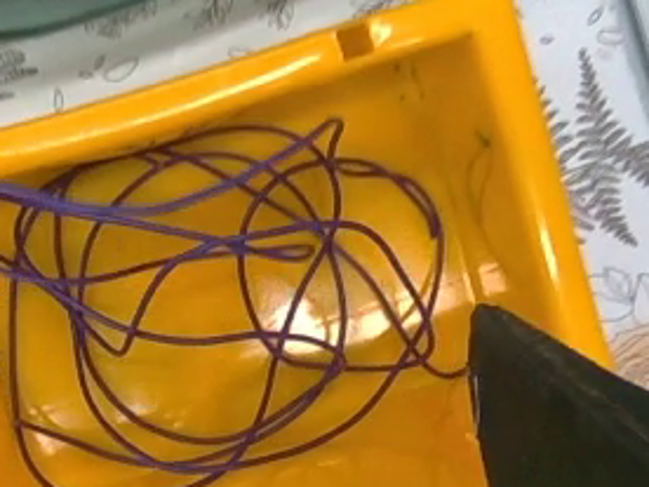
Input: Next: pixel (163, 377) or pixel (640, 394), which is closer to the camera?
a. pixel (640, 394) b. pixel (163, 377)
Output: a
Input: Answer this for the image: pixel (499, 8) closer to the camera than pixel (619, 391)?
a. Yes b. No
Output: b
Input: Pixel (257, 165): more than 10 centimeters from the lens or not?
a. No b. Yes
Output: b
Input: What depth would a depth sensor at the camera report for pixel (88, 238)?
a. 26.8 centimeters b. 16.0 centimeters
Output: a
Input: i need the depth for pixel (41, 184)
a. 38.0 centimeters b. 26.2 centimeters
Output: b
